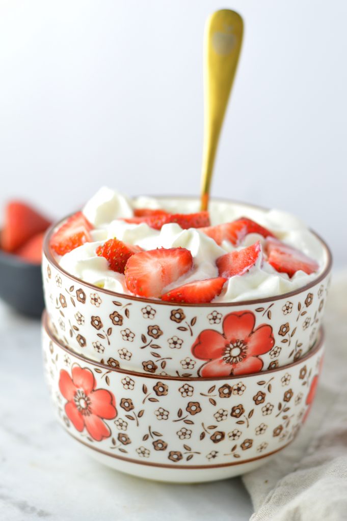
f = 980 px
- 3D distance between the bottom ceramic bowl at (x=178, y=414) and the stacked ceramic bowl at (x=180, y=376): 16 millimetres
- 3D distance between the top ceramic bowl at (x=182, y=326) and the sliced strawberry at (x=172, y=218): 73 millimetres
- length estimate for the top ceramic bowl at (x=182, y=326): 105 millimetres
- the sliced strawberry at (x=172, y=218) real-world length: 38 millimetres
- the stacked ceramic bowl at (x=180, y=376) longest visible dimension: 110 millimetres
